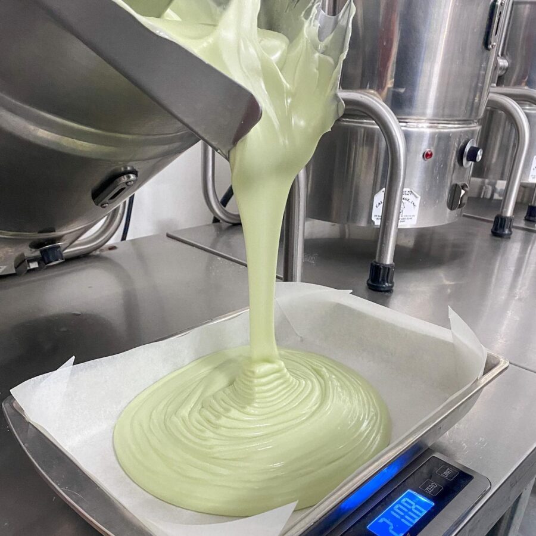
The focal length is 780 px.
**Question:** How broad is the white sticker label near (404, 209)?
**Answer:** 6.2 cm.

**Question:** How broad is the curved metal pipe near (390, 186)?
**Answer:** 2.0 cm.

**Question:** How broad is the black cable near (127, 218)?
**Answer:** 0.9 cm.

**Question:** What is the length of the metal bracket near (115, 188) at its widest or tallest, whichever is longer?
**Answer:** 5.2 cm.

**Question:** Now determine: the metal bracket near (115, 188) or the black cable near (127, 218), which is farther from the camera?
**Answer:** The black cable.

